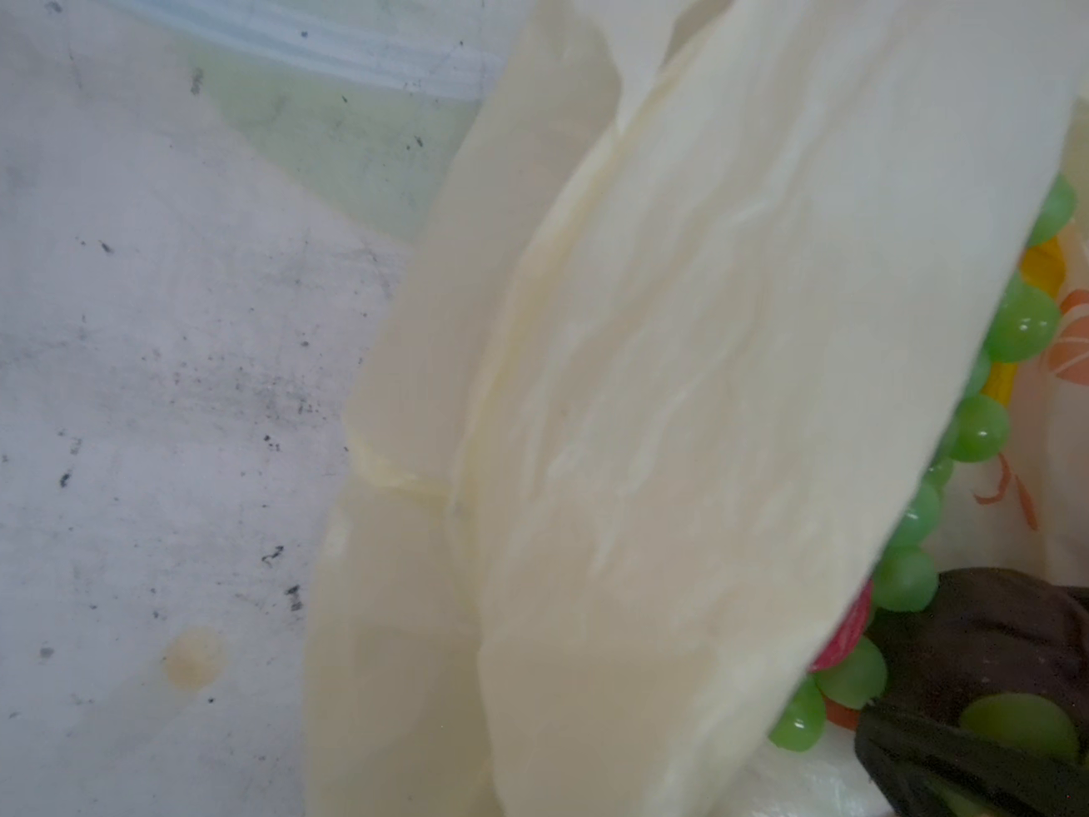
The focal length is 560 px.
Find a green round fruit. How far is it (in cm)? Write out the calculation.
Pixel: (856, 681)
Edge pixels: (829, 699), (883, 657)
Size in the image = √((883 − 829)² + (699 − 657)²) = 68 px
Physical size ≈ 1.7 cm
Distance from the camera = focal length × physical size ÷ size in the image = 560 × 1.7 ÷ 68 = 14.0 cm
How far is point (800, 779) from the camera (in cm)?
16.0
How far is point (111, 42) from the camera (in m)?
0.153
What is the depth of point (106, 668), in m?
0.124
